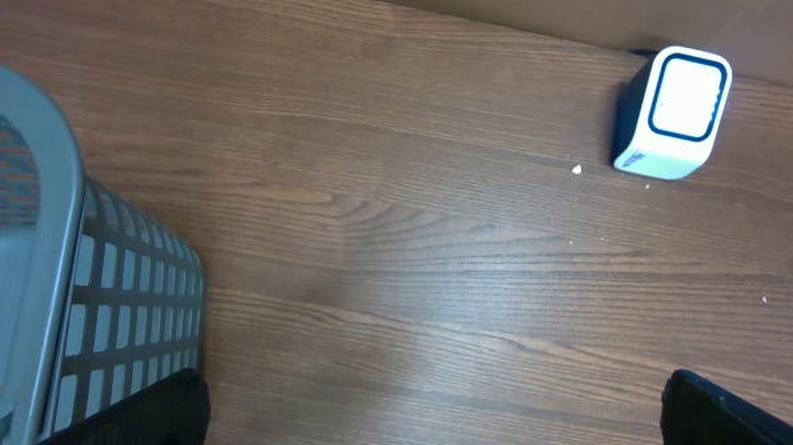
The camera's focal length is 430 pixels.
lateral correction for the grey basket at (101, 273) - Left.
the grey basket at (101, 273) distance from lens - 24.1 centimeters.
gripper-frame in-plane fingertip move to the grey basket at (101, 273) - 18.3 centimeters to the left, 5.0 centimeters down.
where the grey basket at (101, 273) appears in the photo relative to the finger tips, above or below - Above.
